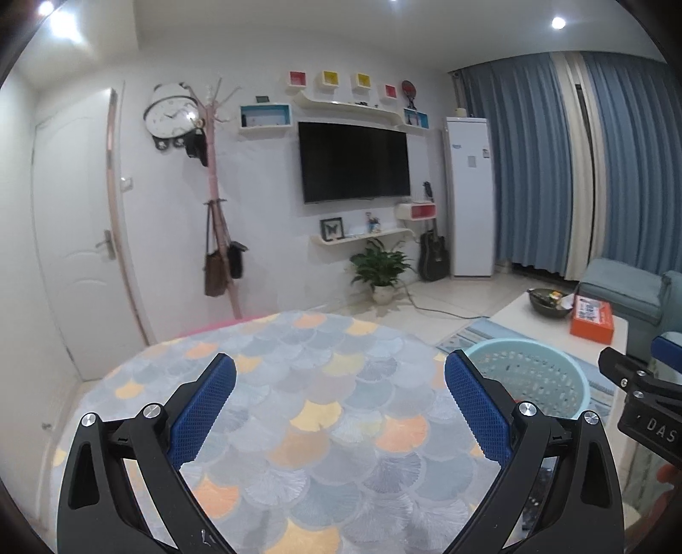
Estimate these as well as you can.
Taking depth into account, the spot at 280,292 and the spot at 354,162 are 3.9 ft apart.
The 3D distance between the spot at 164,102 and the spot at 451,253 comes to 9.7 ft.
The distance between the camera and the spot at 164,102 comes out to 3.7 ft.
